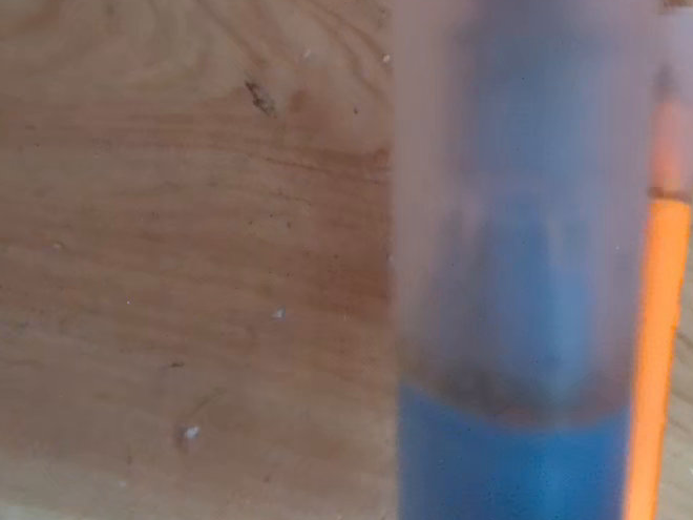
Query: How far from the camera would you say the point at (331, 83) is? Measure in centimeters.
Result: Around 13.6 cm.
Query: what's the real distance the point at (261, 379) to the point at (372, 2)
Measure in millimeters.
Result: I get 70 mm.
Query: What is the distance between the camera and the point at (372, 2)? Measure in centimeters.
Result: Looks like 13.6 cm.
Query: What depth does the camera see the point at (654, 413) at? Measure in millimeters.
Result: 129 mm.
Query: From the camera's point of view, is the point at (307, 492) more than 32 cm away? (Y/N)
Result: N.
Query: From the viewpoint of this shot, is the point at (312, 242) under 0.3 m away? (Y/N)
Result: Y.
